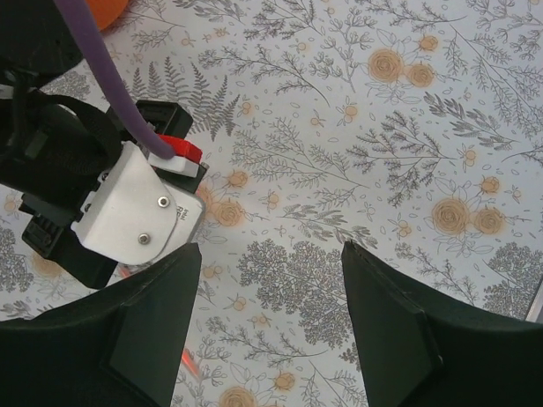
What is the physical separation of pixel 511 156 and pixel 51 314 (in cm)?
43.7

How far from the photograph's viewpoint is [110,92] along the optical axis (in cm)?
11.8

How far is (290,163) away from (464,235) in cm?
20.3

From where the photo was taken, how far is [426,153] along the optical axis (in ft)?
1.239

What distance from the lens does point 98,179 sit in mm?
207

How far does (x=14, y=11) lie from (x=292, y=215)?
11.54 inches

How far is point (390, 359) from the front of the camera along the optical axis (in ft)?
0.289

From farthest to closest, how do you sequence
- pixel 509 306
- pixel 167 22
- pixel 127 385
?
pixel 167 22
pixel 509 306
pixel 127 385

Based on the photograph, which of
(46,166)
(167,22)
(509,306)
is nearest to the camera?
(46,166)

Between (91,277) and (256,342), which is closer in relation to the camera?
(91,277)

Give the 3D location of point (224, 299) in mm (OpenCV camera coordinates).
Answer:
(-51, 104, 372)

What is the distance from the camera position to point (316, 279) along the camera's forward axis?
0.370 meters

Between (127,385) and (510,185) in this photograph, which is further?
(510,185)

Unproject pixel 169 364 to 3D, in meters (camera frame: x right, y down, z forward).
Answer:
(-0.032, 0.050, 0.107)

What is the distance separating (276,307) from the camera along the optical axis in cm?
36.9

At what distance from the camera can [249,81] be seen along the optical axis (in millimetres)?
394

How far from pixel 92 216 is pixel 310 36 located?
0.327m

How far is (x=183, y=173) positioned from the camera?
17.0 centimetres

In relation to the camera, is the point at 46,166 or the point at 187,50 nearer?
the point at 46,166

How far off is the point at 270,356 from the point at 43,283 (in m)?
0.263

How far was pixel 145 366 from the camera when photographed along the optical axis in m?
0.087

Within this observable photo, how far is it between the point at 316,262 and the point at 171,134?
0.216m

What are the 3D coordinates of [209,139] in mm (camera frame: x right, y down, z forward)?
(-70, -72, 390)
